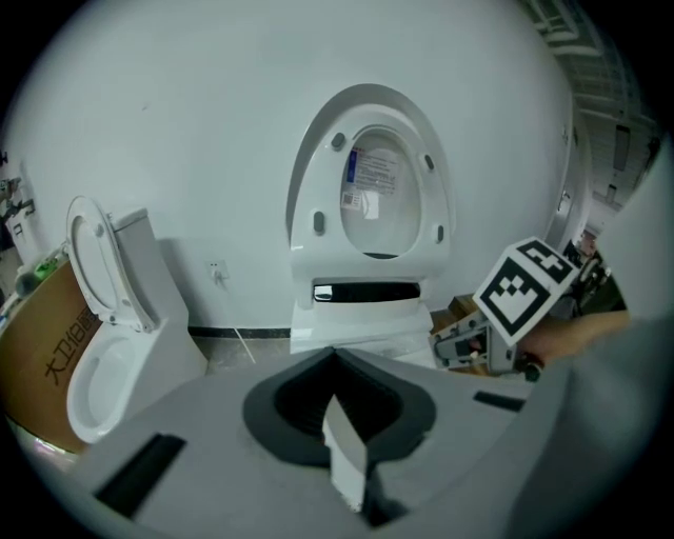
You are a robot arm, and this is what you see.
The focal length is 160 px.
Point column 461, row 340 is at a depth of 157 mm.
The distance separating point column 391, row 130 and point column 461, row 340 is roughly 437 mm.
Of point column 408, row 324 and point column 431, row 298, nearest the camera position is point column 408, row 324.
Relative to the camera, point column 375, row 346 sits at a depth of 478 mm.
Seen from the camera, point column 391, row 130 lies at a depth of 290 mm.
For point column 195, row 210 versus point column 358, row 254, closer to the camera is point column 358, row 254.
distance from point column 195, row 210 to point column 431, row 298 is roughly 1156 mm
